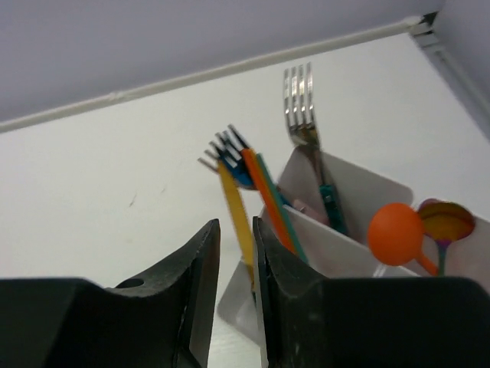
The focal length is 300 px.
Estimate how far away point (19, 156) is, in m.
0.46
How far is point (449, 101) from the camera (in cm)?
39.6
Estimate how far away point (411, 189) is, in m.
0.20
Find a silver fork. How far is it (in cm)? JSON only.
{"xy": [298, 90], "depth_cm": 22.0}
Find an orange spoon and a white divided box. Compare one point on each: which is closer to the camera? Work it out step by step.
Orange spoon: at (395, 231), depth ≈ 19.0 cm
White divided box: at (338, 256), depth ≈ 22.9 cm
Compare the depths: 19.0 < 22.9
Answer: orange spoon
